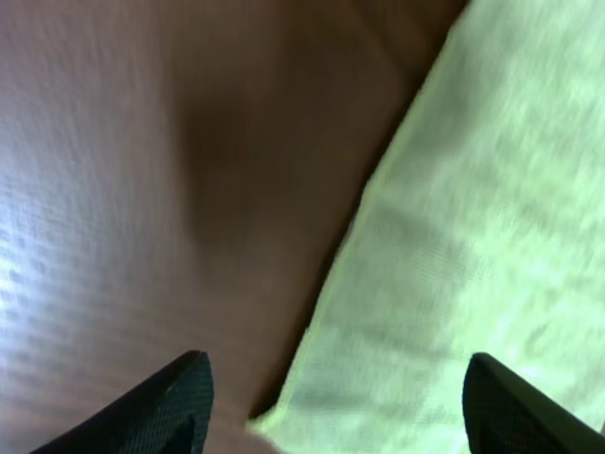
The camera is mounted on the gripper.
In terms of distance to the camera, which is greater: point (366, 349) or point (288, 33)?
point (366, 349)
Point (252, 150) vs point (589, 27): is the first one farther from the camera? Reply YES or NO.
NO.
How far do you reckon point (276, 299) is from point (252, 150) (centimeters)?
6.5
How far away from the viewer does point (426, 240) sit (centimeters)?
19.7
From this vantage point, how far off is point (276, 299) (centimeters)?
17.9
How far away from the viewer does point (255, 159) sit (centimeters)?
15.8
